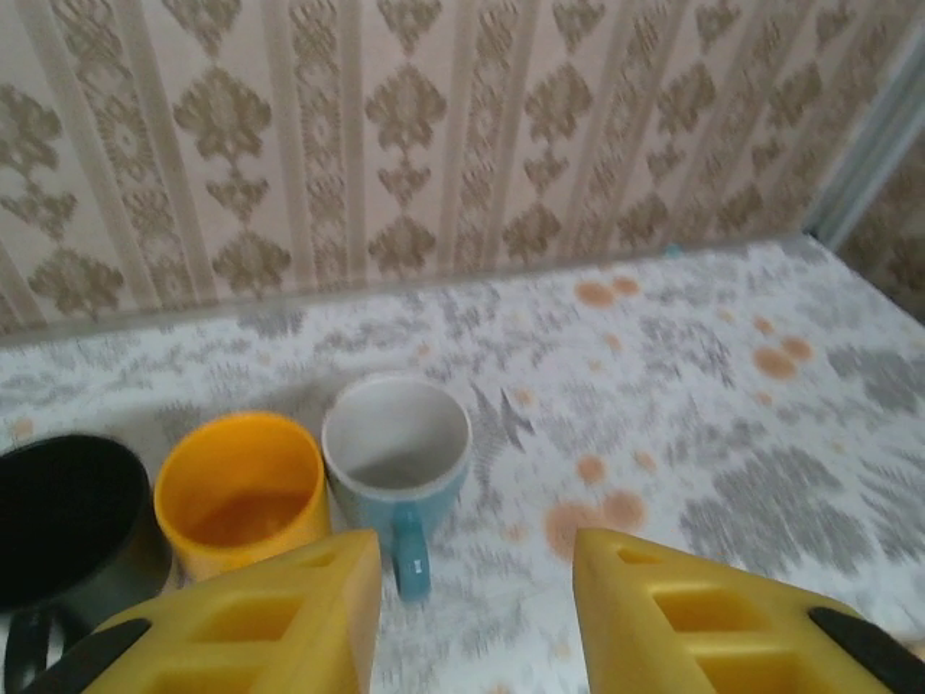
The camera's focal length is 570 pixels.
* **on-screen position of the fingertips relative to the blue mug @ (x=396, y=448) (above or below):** Below.
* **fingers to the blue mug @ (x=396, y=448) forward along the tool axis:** 22.0 cm.
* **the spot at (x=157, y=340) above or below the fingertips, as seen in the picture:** Above.
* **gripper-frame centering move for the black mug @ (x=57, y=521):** Left by 21.9 cm / down by 13.8 cm.
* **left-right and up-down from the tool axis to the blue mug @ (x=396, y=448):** Left by 4.7 cm / down by 13.8 cm.
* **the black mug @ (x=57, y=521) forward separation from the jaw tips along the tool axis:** 15.4 cm.
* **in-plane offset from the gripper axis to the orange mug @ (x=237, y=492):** Left by 14.1 cm / down by 15.4 cm.
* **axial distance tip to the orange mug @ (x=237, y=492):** 19.7 cm.
